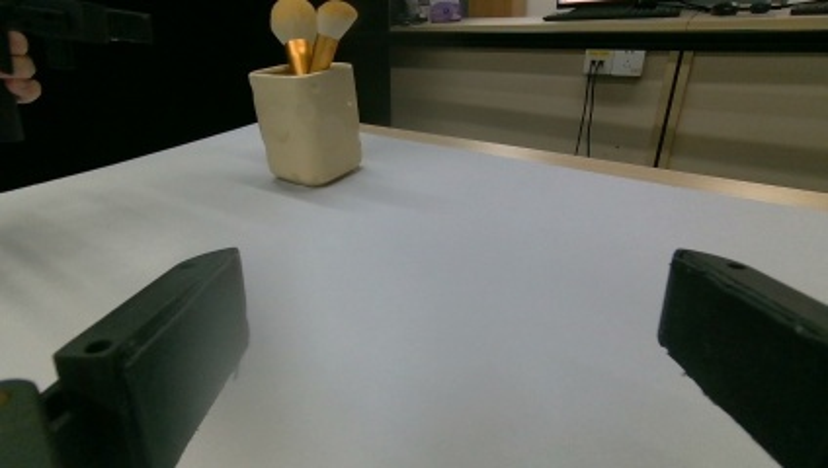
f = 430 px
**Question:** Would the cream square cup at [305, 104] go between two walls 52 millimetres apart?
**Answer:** No

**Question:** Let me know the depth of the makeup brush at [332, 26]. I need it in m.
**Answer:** Looks like 0.387 metres.

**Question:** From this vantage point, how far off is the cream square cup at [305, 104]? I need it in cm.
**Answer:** Maybe 38.4 centimetres.

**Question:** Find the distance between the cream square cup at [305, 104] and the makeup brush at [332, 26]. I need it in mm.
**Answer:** 77 millimetres

